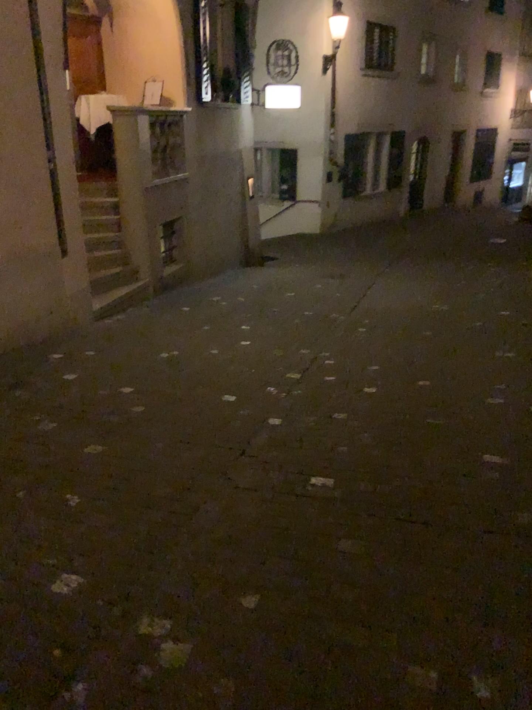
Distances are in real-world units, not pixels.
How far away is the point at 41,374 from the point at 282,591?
2.93 m

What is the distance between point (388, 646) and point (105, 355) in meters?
3.65

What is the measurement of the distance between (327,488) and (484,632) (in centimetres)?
112

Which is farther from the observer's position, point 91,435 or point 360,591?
point 91,435

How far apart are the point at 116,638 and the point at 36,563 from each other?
0.55m

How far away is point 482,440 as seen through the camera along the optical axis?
353cm

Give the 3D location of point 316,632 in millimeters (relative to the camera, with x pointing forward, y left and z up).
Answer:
(1922, -166, -926)

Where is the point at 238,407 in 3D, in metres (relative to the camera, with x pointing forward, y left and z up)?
(4.03, 0.18, -0.41)

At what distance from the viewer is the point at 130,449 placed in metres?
3.29

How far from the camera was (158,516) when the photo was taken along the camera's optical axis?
2.64 metres

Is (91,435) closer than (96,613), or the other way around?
(96,613)

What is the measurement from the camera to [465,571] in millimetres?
2271

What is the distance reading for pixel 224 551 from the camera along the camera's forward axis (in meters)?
2.39

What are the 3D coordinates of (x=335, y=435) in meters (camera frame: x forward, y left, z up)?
(3.61, -0.43, -0.54)

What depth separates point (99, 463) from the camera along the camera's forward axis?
3104 mm

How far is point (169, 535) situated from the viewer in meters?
2.50

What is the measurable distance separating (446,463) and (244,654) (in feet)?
5.87

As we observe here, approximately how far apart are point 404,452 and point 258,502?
1017 mm

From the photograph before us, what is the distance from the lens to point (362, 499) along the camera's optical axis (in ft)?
9.31

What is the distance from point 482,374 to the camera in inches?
187
